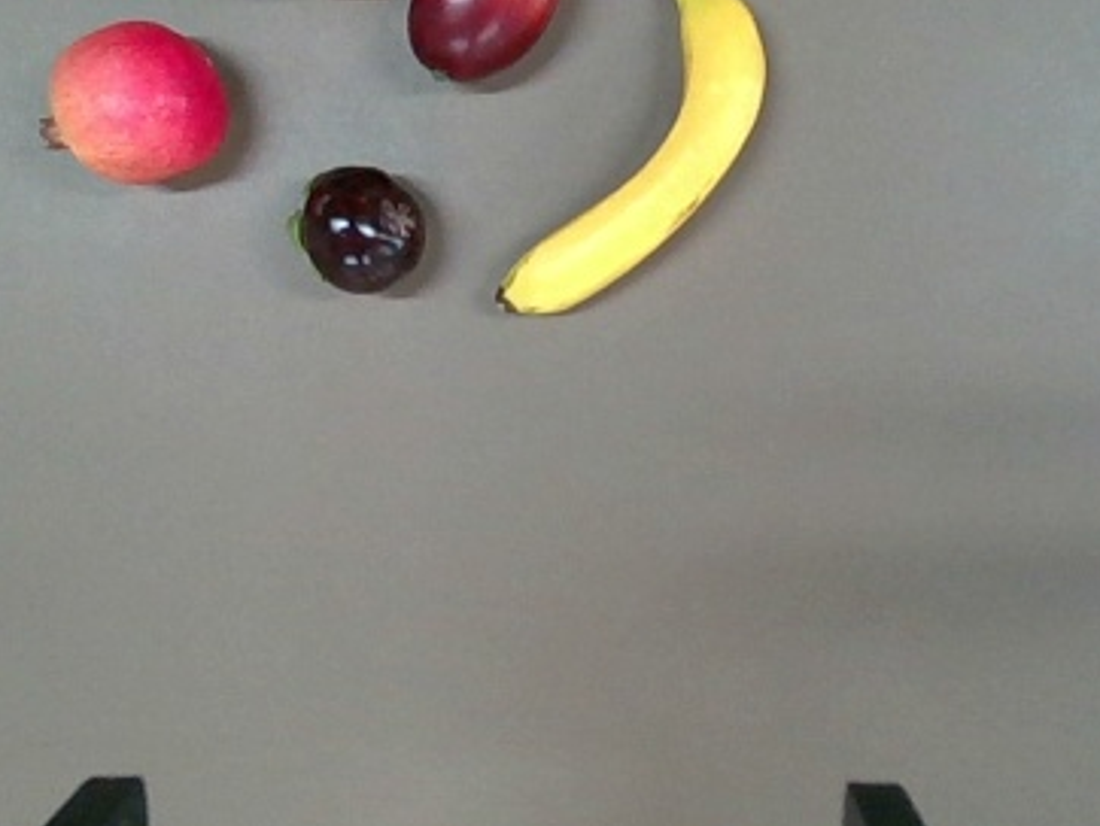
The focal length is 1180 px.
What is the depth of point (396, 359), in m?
0.609
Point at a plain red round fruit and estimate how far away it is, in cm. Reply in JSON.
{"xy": [138, 95], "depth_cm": 53.3}
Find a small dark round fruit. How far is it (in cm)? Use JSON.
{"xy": [360, 226], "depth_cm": 55.0}
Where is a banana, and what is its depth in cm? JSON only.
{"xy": [597, 250], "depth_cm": 56.4}
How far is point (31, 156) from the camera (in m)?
0.602
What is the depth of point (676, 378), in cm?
60.5
